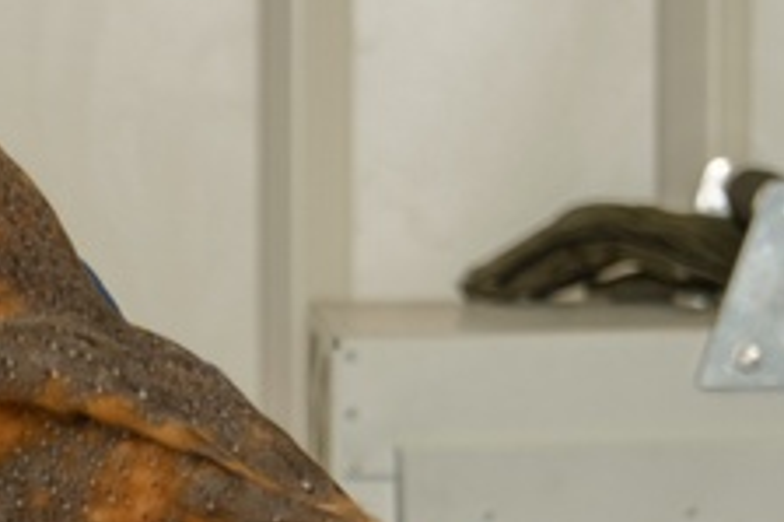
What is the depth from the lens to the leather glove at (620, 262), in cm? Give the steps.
Edge pixels: (470, 269), (730, 274)
Physical span parallel to the image plane ≈ 15.2 cm
Span in pixels = sqrt((730 - 470)^2 + (274 - 269)^2) = 260 px
Focal length ≈ 4750 px
Distance = focal length * physical span / span in pixels = 4750 * 15.2 / 260 = 277.7 cm
